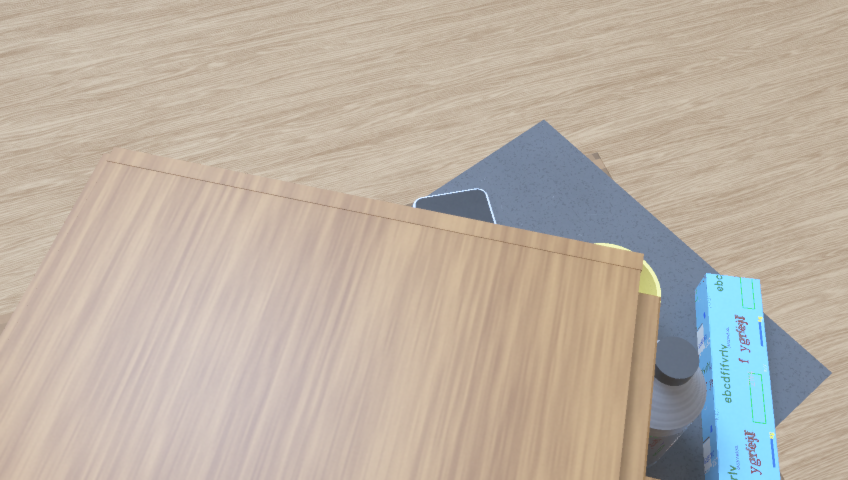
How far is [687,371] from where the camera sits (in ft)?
1.702

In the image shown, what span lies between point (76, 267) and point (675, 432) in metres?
0.406

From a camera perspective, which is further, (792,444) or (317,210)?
(792,444)

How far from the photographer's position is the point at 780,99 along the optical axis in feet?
6.127

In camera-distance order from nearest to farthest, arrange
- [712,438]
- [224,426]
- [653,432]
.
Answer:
[224,426]
[653,432]
[712,438]

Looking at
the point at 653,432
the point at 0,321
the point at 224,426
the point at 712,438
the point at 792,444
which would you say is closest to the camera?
the point at 224,426

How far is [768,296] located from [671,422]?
3.840 feet

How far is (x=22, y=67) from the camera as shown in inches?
74.44

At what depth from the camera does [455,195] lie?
0.763 m

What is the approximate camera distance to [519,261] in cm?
34.5

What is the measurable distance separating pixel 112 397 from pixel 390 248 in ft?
0.416

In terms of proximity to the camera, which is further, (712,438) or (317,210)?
(712,438)

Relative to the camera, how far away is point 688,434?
65.0 centimetres

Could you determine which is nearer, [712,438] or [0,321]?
[712,438]

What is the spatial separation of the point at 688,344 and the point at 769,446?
5.93 inches

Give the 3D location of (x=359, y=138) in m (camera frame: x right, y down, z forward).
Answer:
(-0.145, -0.228, 1.790)

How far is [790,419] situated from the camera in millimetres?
1458

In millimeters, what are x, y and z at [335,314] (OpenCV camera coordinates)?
(-37, 31, 330)

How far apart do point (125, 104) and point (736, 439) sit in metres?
1.602

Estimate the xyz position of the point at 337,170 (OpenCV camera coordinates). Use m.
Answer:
(-0.189, -0.152, 1.743)

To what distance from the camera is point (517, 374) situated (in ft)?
1.042

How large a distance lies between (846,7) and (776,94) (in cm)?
38.8

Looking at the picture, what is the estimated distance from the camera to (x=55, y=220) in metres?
1.665
